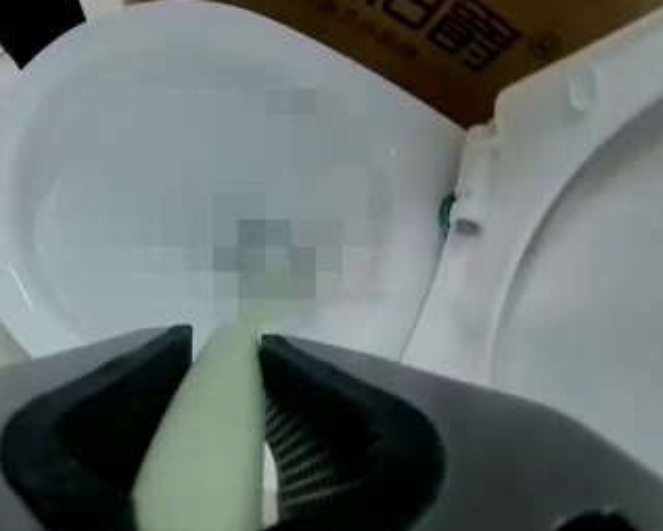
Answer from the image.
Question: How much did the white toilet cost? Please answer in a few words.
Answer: Can't tell from the photo.

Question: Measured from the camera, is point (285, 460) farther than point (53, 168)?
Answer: no

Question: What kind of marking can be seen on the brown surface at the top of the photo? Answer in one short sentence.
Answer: It has dark printed characters on it.

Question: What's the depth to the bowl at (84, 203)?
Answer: 0.229 meters

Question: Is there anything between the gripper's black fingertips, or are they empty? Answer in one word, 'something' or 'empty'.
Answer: Something

